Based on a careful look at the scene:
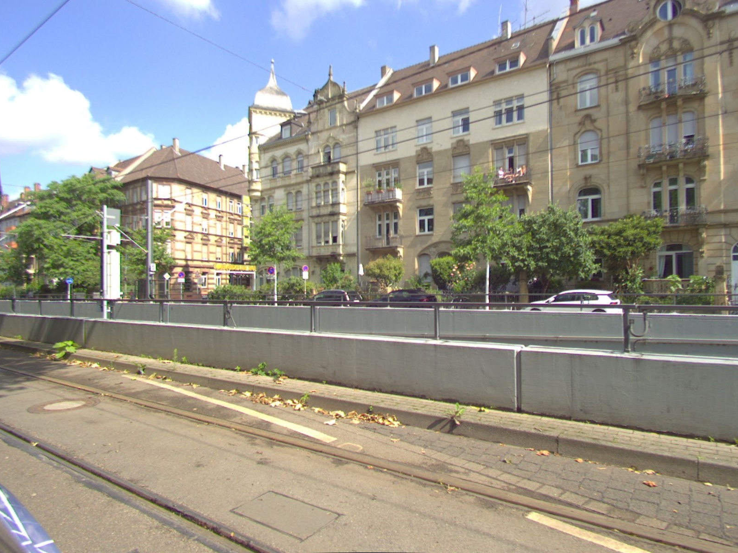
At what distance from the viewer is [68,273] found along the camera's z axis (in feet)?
166

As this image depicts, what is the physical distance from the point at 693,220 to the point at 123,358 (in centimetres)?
2872

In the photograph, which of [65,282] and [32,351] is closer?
[32,351]

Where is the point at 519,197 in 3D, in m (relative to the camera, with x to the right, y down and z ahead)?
(10.45, -5.30, 31.85)

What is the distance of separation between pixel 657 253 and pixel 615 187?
452cm

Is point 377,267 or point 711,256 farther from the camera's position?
point 377,267

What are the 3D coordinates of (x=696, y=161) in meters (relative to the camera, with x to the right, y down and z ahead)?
(18.32, -6.24, 25.60)

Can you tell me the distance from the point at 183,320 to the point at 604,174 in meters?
25.9

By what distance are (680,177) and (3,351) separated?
31641 millimetres

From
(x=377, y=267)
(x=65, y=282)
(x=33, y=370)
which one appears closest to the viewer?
(x=33, y=370)

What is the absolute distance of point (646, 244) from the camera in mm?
24824

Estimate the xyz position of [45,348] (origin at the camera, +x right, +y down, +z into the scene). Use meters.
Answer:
(-8.13, 1.76, 11.63)

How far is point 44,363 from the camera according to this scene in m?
10.0

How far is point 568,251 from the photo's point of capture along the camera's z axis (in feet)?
77.1

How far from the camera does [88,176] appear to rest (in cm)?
6859

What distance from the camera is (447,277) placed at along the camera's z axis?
3060 centimetres

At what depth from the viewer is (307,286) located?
3578cm

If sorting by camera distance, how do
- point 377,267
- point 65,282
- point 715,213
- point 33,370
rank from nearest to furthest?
1. point 33,370
2. point 715,213
3. point 377,267
4. point 65,282

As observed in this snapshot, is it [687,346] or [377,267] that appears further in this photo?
[377,267]

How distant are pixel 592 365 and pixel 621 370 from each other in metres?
0.64

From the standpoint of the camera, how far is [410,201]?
3682 centimetres

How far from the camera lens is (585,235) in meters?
24.0

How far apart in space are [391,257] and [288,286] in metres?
8.67
